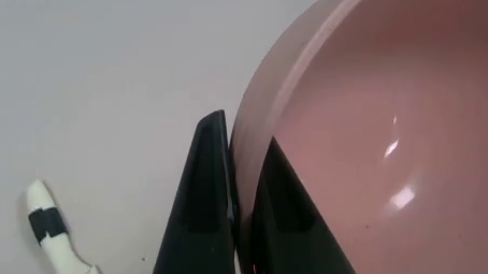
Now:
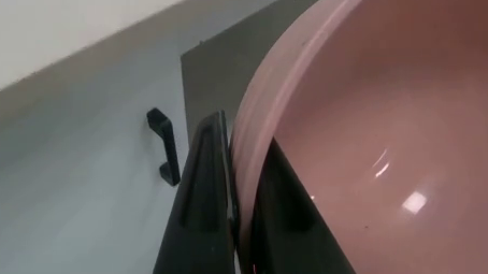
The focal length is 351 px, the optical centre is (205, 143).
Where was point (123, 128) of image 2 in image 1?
out of view
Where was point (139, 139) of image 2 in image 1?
out of view
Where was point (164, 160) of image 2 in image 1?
out of view
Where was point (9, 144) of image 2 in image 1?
out of view
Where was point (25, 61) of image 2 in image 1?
out of view
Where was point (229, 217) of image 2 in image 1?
on the gripper
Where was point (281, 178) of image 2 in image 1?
on the gripper
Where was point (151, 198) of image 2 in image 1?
out of view
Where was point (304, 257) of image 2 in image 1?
on the gripper
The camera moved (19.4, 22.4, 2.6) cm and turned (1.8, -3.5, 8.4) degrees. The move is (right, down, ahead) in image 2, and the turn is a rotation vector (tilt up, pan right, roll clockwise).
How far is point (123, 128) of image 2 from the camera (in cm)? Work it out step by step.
Same point in image 1: out of view, so can't triangulate
Estimated depth: about 29.4 cm
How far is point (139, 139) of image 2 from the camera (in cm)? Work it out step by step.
Same point in image 1: out of view, so can't triangulate
Estimated depth: about 31.9 cm
